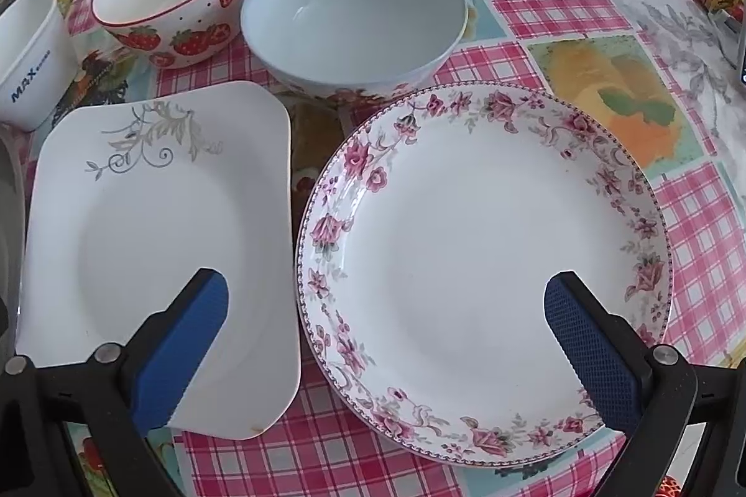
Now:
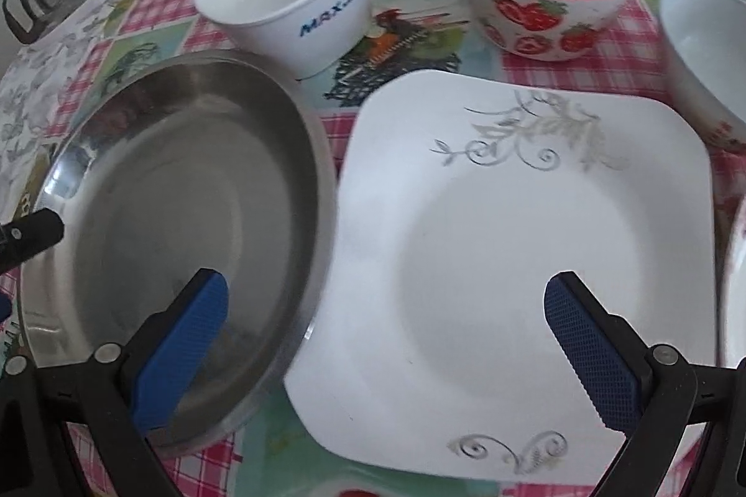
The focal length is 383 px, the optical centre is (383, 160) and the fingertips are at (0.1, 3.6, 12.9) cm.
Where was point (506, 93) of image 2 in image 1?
[127, 111]
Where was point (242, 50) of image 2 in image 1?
out of view
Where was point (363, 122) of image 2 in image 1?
[40, 163]
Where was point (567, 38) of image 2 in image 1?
[179, 46]
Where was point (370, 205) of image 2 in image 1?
[51, 225]
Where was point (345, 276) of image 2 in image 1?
[41, 285]
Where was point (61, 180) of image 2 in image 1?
out of view
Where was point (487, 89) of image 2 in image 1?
[114, 112]
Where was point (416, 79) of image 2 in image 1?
[69, 119]
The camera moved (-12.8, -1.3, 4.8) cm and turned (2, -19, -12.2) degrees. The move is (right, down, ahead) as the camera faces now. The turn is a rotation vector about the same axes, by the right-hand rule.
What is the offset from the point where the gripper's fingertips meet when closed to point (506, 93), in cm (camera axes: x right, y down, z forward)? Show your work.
Match in image 1: (127, 111)
Lens distortion: too large to triangulate
Estimated depth ≈ 17.0 cm
Right of the camera ≈ 5.8 cm
Down from the camera ≈ -3.1 cm
From the fingertips = (right, down, depth) - fingertips = (5.8, -3.1, 17.0) - (0.1, 3.6, 12.9) = (5.7, -6.7, 4.1) cm
Between the fingers? no
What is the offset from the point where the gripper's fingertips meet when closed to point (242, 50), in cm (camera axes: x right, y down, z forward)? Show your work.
Match in image 1: out of view, so can't triangulate
Estimated depth ≈ 20.7 cm
Right of the camera ≈ -8.3 cm
Down from the camera ≈ -6.4 cm
From the fingertips = (right, down, depth) - fingertips = (-8.3, -6.4, 20.7) - (0.1, 3.6, 12.9) = (-8.4, -10.0, 7.8) cm
Between the fingers? no
